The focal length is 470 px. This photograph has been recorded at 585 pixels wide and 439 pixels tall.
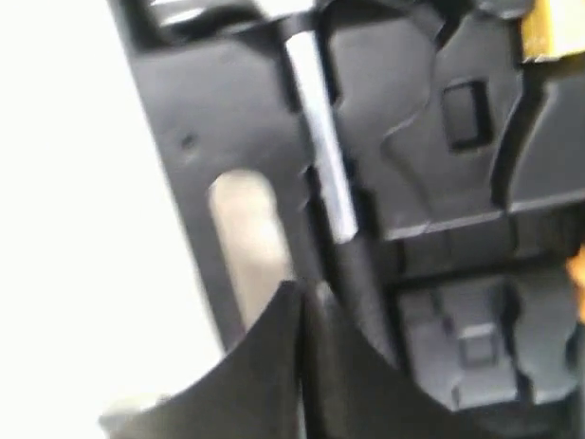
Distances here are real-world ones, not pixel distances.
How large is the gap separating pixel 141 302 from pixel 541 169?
18.3 cm

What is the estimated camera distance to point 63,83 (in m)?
0.191

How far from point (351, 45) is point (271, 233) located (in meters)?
0.076

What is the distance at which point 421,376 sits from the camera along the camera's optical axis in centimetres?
20.7

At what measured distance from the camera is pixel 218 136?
0.561 ft

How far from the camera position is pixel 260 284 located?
192 millimetres

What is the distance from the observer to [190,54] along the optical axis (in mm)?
162

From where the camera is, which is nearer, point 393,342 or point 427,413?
point 427,413

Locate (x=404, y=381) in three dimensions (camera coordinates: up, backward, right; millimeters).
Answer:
(-25, -75, 18)

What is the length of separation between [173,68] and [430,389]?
0.555ft

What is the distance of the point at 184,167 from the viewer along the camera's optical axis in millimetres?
174

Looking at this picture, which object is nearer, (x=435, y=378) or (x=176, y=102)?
(x=176, y=102)

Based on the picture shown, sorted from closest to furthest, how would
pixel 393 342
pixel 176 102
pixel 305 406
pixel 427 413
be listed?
pixel 427 413, pixel 305 406, pixel 176 102, pixel 393 342

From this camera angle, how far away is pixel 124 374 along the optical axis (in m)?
0.238

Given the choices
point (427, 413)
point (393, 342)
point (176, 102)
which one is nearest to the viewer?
point (427, 413)

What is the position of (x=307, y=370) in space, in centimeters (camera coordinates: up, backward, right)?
(-3.1, -9.9, 0.3)

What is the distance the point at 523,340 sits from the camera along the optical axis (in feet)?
0.666

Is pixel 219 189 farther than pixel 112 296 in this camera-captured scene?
No

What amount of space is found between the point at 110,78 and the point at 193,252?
80 millimetres

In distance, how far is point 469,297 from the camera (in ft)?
0.649

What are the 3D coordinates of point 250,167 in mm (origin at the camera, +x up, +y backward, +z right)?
(20, -175, -16)

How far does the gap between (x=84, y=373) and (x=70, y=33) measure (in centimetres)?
16.0

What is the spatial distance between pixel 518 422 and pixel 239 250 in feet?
0.501
